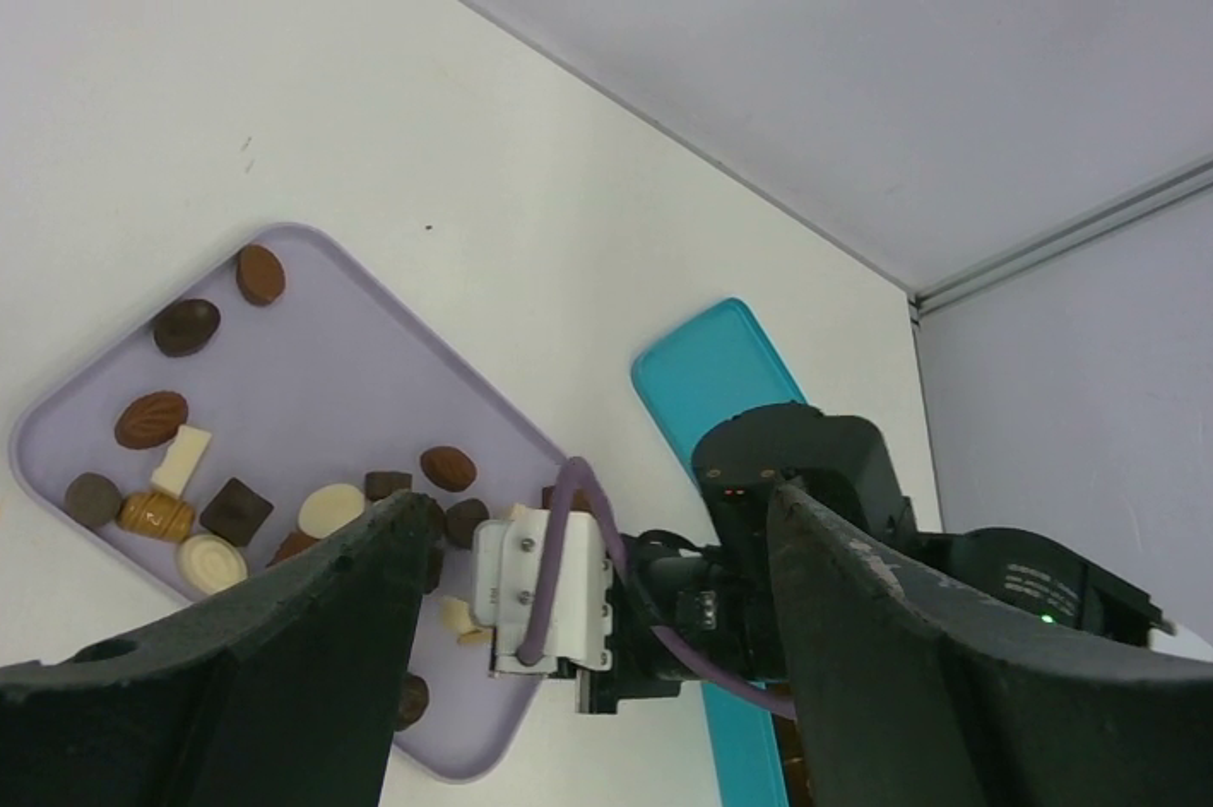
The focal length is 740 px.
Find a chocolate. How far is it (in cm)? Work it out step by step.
Location: (233, 517)
Endpoints: (219, 535), (251, 491)
Size in the image = √((251 − 219)² + (535 − 491)²) = 54 px
True size ≈ 2.6 cm
Distance from the camera = focal length × true size ÷ size in the image = 740 × 2.6 ÷ 54 = 35.6 cm
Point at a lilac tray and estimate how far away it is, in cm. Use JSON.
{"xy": [329, 388], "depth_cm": 44.4}
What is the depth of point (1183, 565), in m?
0.719
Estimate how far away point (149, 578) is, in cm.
35.3
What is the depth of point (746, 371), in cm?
70.3
